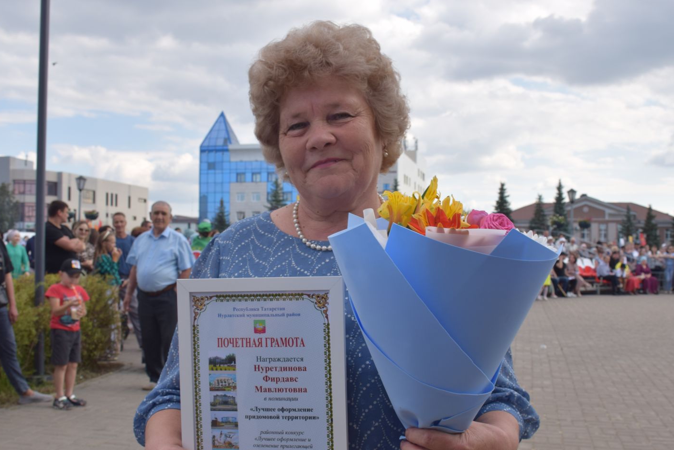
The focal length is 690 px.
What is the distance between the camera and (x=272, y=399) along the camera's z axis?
4.88 ft

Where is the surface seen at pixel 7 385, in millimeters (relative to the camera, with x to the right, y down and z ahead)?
(-3675, 1789, 7766)

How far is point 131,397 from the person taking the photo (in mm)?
7794

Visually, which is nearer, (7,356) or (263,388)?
(263,388)

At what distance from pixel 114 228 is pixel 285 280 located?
11242 mm

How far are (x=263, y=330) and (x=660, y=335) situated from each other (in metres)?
13.3

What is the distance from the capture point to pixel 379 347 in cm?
126

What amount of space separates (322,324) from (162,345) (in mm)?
6758

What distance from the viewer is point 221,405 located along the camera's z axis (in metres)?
1.52

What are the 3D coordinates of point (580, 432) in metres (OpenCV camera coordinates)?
(2.34, 1.99, 6.47)

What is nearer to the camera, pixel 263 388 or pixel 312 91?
pixel 263 388

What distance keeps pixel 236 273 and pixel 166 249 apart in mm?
6043

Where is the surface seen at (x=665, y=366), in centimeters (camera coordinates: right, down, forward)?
(474, 204, 971)

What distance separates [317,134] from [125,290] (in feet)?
33.3

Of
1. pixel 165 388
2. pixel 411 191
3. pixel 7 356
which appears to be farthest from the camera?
pixel 7 356

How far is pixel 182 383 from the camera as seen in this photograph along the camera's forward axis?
5.04 ft

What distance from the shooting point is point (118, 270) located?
11214 mm

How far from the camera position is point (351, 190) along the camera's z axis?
177cm

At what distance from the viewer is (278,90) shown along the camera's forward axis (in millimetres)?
1874

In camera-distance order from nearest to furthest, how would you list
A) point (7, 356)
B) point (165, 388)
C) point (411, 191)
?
point (411, 191), point (165, 388), point (7, 356)

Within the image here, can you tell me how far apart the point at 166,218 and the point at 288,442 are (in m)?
6.57

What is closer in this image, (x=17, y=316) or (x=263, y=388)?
(x=263, y=388)

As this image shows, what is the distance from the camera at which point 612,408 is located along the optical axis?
7371 mm
